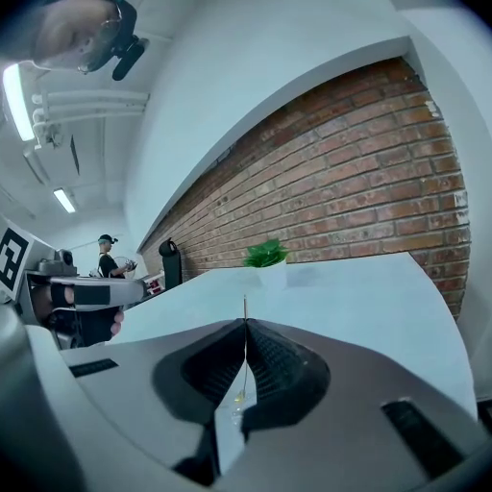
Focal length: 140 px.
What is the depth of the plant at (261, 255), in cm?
44.2
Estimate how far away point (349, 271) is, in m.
0.41
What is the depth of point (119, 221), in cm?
304.9
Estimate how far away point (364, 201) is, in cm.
41.5
